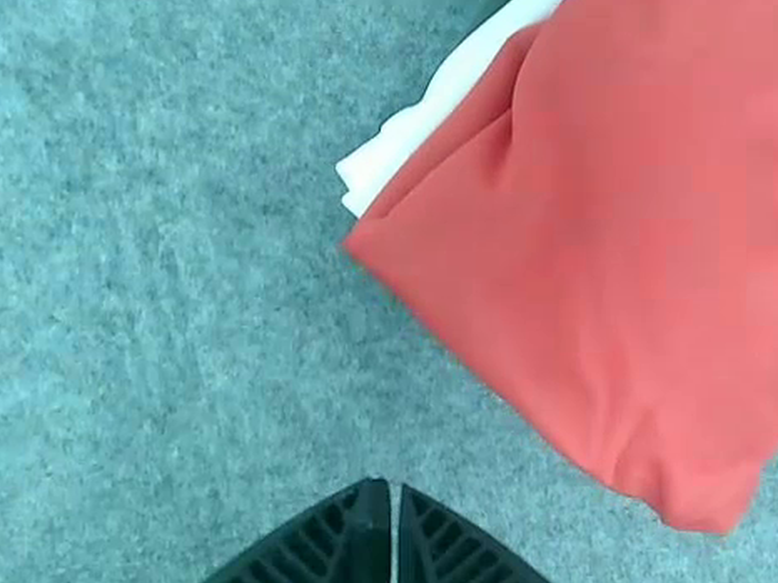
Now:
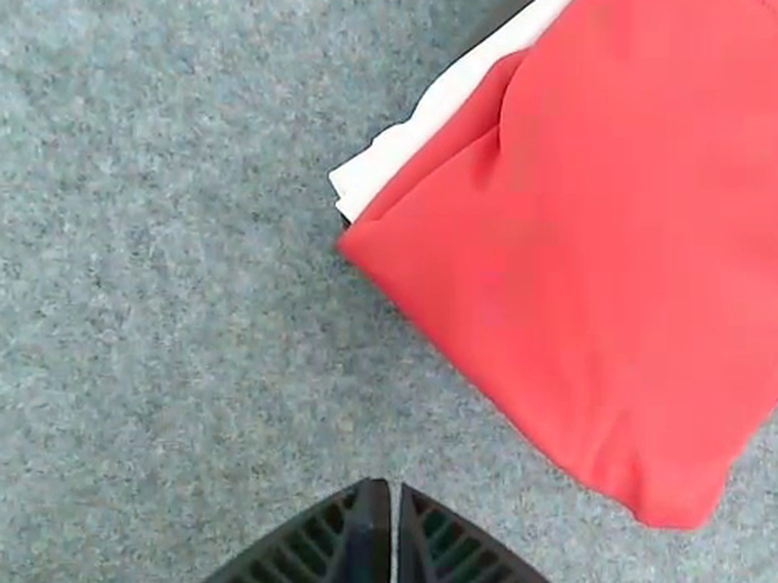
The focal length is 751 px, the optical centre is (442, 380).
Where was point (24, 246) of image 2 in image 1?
[33, 250]
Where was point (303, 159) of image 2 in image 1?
[312, 146]
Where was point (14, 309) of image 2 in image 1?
[27, 315]
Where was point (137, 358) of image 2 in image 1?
[150, 360]
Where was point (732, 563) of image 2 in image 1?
[772, 553]
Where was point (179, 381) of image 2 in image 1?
[193, 383]
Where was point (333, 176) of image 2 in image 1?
[339, 167]
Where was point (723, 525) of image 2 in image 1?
[764, 513]
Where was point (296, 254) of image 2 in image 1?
[308, 247]
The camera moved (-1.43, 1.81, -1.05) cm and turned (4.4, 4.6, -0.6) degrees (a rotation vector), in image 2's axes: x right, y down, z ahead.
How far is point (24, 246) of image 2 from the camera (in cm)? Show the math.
Same point in image 1: (33, 250)
Lens distortion: small
Corrected for the turn = (33, 250) rotated by (-4.4, -4.6, 0.6) degrees = (-43, 299)
Parallax in x = -43 - 24 = -67 px
Pixels from centre = -43 - 442 = -485 px
Depth = (focal length · move right - pixels from centre · move ahead) / parallax = (751 · (-1.43) - (-485) · (-1.05)) / (-67) = (-1073.93 - 509.25) / (-67) = -1583.18 / (-67) = 23.6 cm
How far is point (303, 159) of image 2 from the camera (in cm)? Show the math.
Same point in image 1: (312, 146)
Lens distortion: small
Corrected for the turn = (312, 146) rotated by (-4.4, -4.6, 0.6) degrees = (254, 203)
Parallax in x = 254 - 303 = -49 px
Pixels from centre = 254 - 442 = -188 px
Depth = (focal length · move right - pixels from centre · move ahead) / parallax = (751 · (-1.43) - (-188) · (-1.05)) / (-49) = (-1073.93 - 197.4) / (-49) = -1271.33 / (-49) = 25.9 cm
